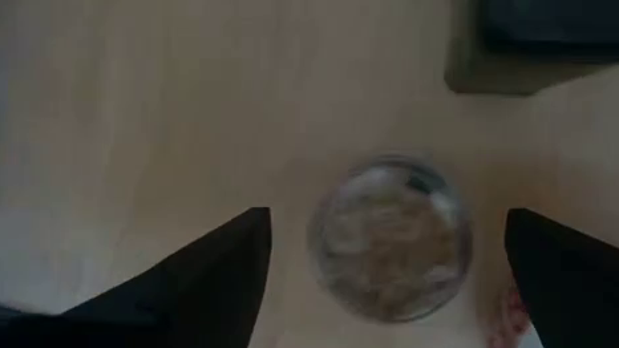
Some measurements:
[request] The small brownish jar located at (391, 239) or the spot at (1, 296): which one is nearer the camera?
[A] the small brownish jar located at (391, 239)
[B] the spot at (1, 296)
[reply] A
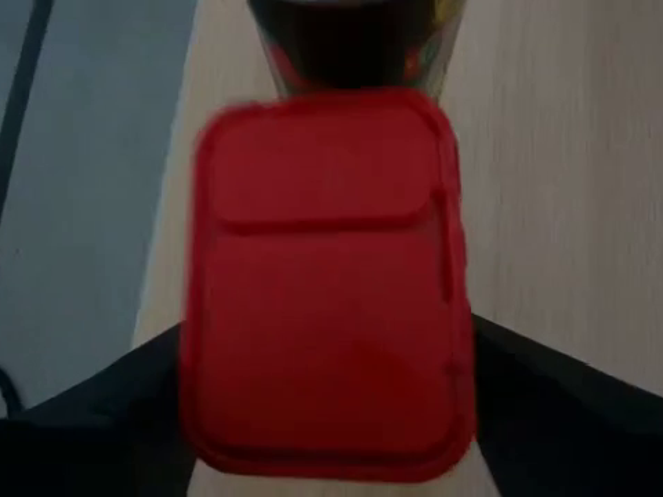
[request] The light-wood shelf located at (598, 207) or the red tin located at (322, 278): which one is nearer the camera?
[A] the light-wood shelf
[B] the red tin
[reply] B
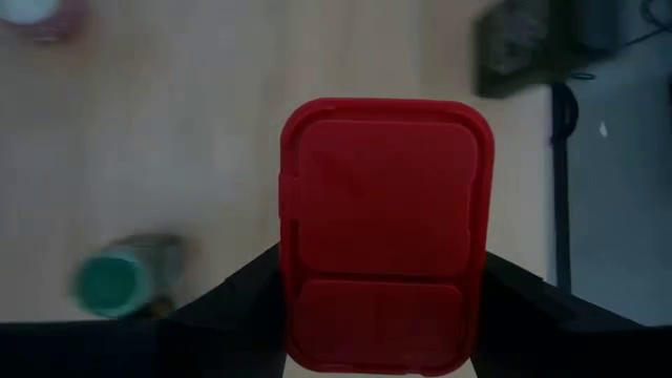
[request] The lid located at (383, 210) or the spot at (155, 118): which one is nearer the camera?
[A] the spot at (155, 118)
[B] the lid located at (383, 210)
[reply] B
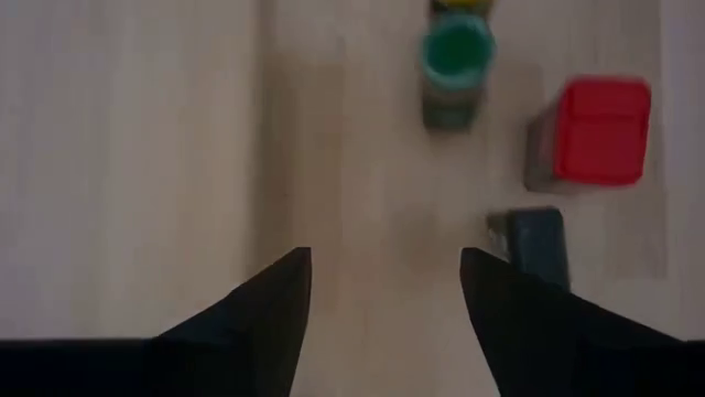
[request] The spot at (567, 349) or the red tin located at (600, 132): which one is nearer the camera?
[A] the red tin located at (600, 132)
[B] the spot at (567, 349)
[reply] B
